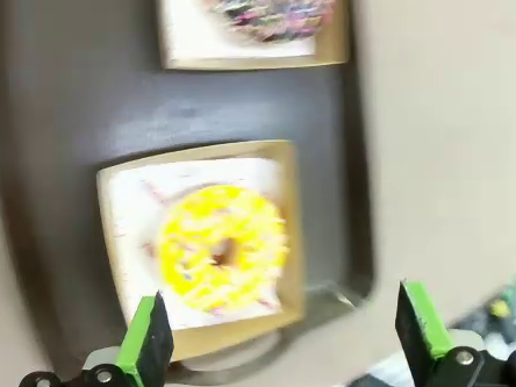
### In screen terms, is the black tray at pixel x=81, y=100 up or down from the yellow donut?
up

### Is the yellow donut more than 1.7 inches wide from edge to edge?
yes

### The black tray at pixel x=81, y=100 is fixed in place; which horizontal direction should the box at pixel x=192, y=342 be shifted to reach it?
left

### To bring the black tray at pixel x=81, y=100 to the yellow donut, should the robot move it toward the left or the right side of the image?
right

